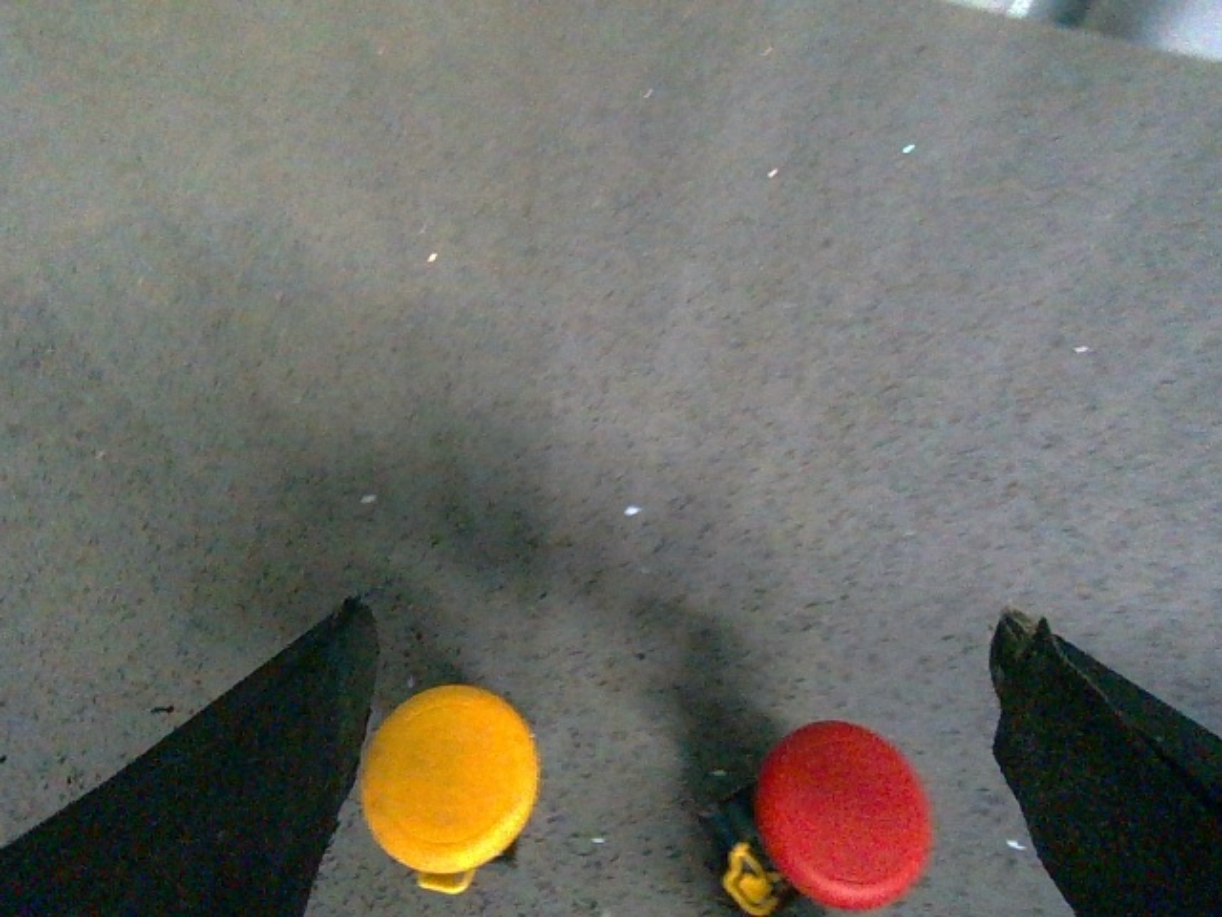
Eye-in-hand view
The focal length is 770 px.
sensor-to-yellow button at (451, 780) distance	16 cm
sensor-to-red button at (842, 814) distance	16 cm
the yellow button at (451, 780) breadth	4 cm
